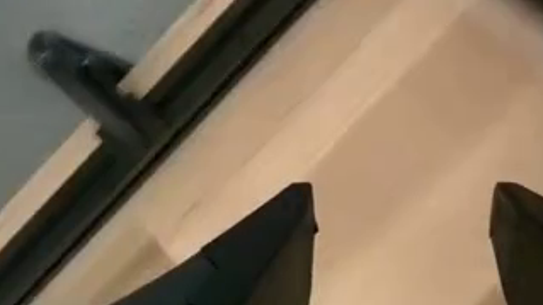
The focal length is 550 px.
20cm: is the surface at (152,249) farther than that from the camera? yep
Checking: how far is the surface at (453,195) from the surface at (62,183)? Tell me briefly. The straight-line distance between the surface at (453,195) and the surface at (62,183) is 17cm.
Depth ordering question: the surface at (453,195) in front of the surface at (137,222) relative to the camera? yep
